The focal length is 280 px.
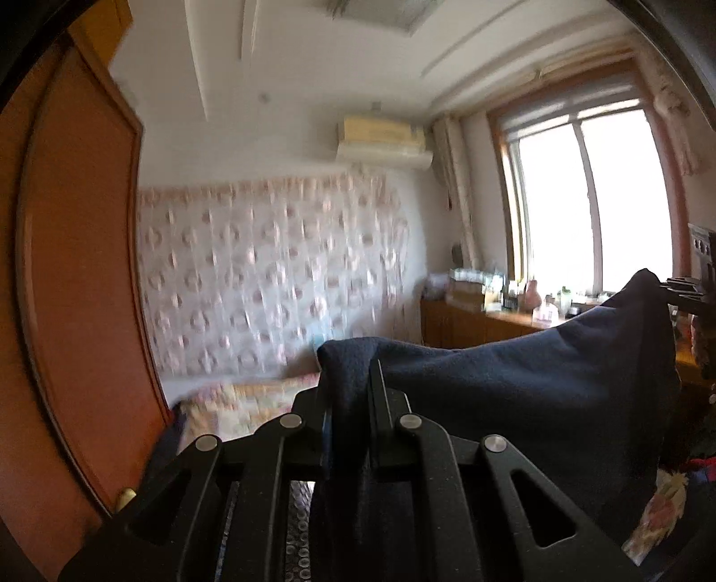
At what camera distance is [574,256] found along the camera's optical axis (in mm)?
1487

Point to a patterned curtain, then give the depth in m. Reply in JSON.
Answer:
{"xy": [268, 278], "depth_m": 1.997}

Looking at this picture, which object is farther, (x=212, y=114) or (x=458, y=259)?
(x=458, y=259)

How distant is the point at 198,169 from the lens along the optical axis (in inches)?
67.05

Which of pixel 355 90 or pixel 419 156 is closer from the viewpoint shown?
pixel 355 90

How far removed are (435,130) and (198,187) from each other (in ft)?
7.019

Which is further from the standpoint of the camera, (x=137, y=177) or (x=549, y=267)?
(x=549, y=267)

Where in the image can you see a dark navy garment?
(514, 384)

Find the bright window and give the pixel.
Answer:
[590, 197]

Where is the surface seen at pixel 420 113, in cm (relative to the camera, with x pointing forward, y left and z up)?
(210.9, -64.7, 177.1)

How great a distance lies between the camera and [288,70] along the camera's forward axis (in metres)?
1.402

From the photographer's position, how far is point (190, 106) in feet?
4.724

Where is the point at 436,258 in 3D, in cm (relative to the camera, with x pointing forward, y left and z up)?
(247.5, -79.5, 41.1)

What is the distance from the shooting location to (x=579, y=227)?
1.404m

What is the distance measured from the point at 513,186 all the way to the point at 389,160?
1.071m

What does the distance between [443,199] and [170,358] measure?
2.761 meters

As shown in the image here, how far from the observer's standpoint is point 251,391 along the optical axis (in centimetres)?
133.1

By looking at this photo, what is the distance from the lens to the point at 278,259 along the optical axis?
2011 millimetres

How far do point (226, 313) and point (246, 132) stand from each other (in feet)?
4.741

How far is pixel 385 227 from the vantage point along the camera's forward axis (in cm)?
227.0
